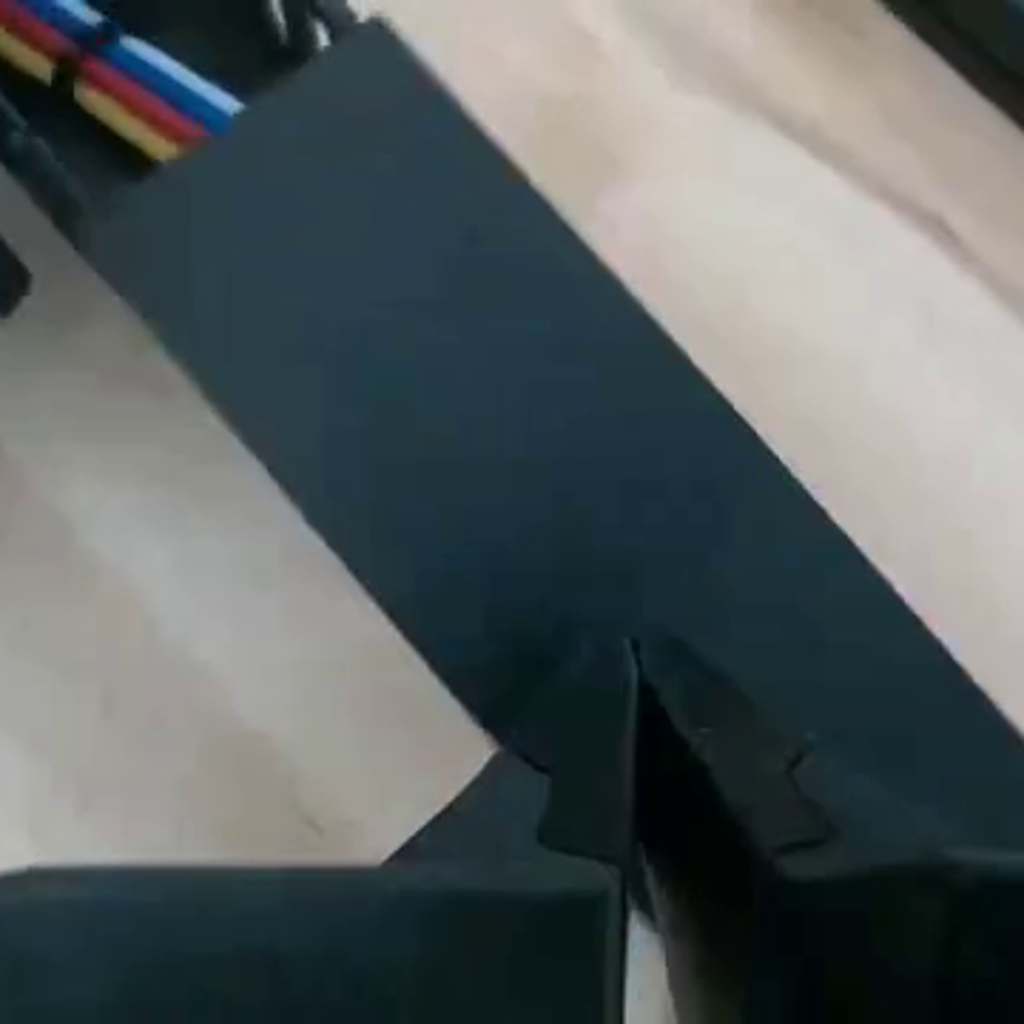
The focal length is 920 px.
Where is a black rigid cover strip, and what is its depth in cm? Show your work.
Pixel: (490, 430)
Endpoints: (438, 675), (735, 413)
Size in the image = √((735 - 438)² + (675 - 413)²) = 396 px
Real size ≈ 4.7 cm
Distance = focal length × real size / size in the image = 920 × 4.7 / 396 = 10.9 cm
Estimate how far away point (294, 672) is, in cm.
16.1
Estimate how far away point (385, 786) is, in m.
0.157
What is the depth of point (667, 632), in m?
0.106
